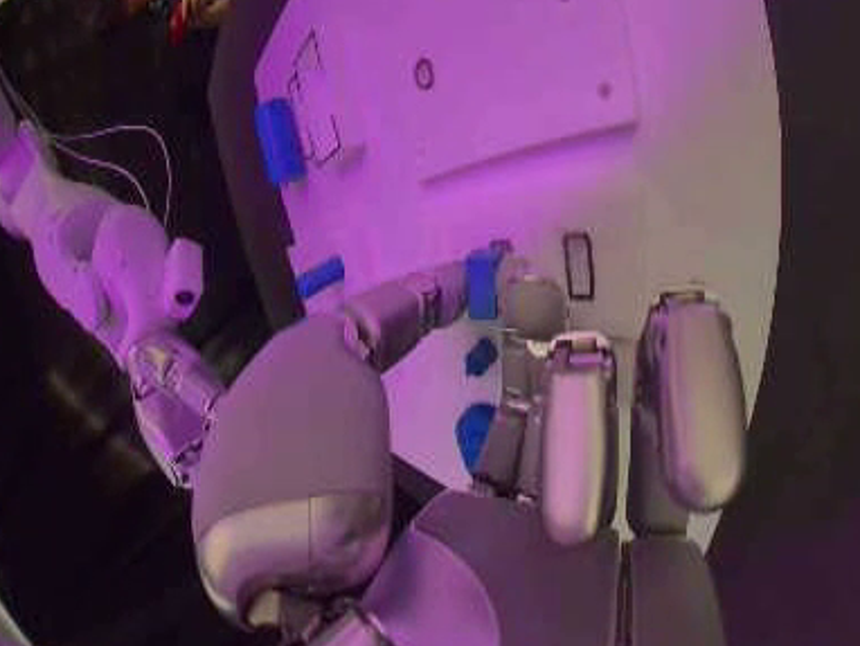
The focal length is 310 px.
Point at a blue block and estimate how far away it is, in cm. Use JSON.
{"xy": [273, 120], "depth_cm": 21.0}
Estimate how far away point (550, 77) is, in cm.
9.6
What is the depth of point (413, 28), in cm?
12.4
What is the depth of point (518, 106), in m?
0.11
